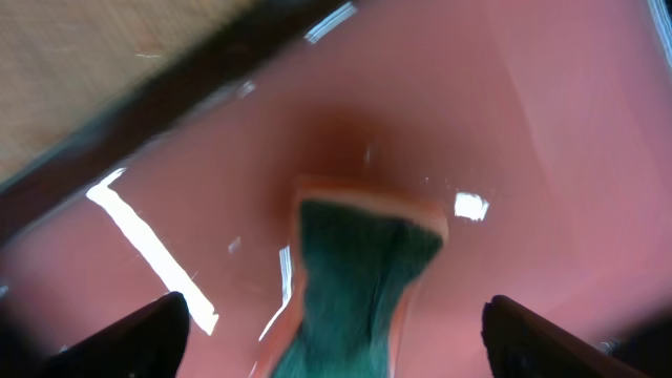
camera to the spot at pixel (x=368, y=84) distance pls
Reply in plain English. That's 0.115 m.
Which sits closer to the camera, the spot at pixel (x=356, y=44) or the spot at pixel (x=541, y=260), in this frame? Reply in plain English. I'd say the spot at pixel (x=356, y=44).
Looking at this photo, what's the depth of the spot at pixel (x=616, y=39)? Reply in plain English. It's about 0.114 m away.
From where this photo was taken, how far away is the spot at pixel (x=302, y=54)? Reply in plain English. 0.112 m or so.
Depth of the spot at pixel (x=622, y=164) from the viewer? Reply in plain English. Estimated at 0.125 m.
